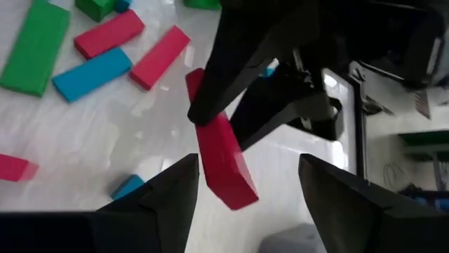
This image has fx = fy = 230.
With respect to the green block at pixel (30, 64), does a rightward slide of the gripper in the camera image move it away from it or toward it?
Away from it
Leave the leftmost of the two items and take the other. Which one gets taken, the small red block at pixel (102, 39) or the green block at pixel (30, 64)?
The small red block
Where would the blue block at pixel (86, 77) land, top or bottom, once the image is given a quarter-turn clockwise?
Top
